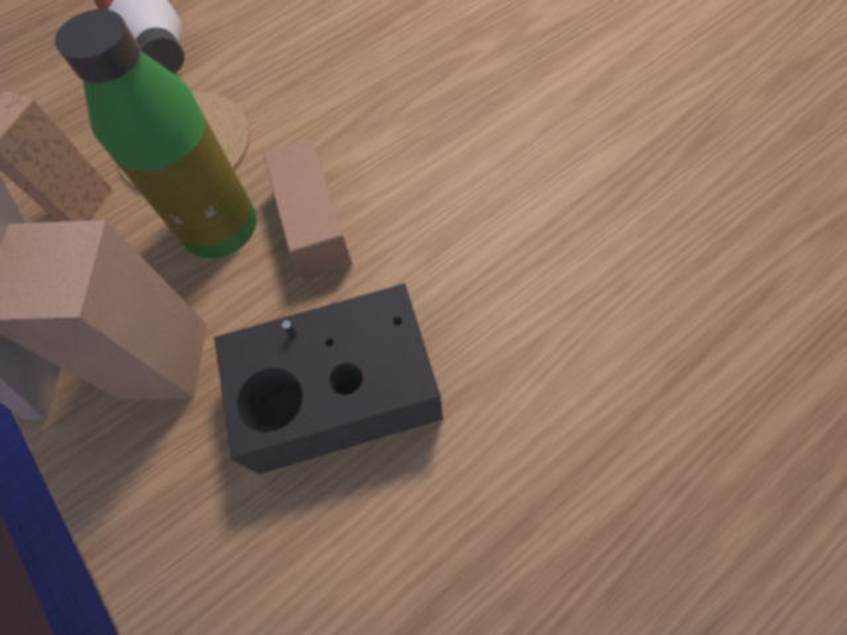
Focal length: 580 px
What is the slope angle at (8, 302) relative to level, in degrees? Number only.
0
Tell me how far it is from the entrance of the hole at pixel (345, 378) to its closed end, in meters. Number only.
0.03
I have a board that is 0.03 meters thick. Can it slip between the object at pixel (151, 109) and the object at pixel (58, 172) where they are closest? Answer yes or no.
Yes.
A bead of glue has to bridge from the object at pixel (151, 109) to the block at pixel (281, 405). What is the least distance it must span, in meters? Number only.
0.08
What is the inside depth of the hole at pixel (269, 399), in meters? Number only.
0.03
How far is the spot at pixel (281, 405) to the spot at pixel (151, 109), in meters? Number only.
0.16
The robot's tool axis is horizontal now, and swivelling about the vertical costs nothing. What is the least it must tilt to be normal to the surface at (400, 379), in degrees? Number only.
90
